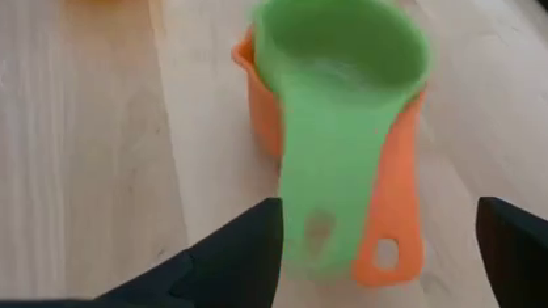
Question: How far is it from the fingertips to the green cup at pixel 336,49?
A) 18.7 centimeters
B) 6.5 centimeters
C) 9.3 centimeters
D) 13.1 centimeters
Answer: D) 13.1 centimeters

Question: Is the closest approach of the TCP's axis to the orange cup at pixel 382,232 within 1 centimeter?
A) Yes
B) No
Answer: B) No

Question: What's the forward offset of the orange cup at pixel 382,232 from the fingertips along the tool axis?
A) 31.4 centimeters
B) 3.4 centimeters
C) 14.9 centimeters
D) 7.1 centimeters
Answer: B) 3.4 centimeters

